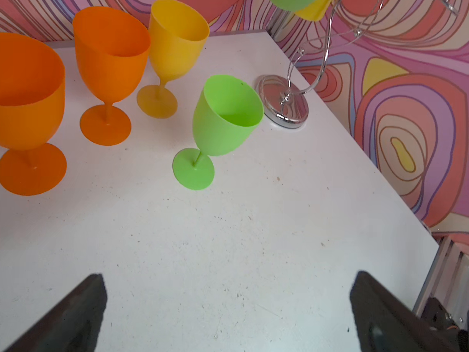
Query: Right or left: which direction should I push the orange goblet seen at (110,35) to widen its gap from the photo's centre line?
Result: left
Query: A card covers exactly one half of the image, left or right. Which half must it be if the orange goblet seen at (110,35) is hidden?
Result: left
